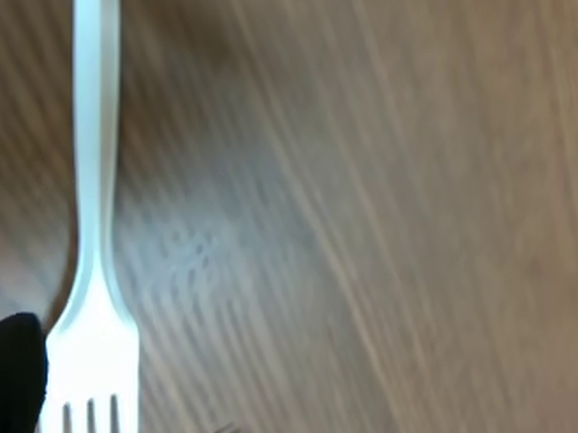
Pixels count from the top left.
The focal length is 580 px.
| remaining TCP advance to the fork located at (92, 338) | 5.0cm |
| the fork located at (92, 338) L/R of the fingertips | Left |
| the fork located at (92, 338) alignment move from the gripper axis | Left by 6.6cm, down by 5.0cm |
